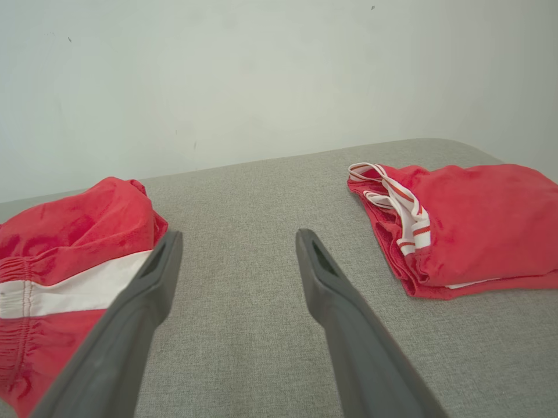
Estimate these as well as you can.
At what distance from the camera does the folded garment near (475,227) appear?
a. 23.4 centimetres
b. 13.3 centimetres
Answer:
a. 23.4 centimetres
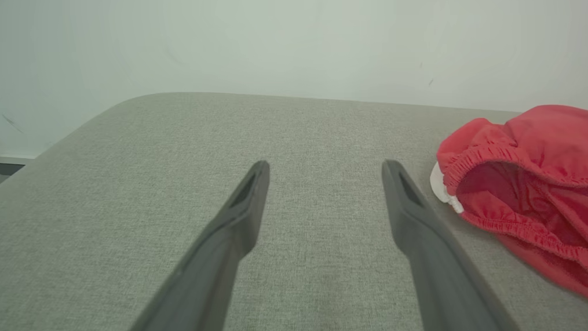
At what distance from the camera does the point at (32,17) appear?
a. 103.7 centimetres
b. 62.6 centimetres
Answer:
b. 62.6 centimetres
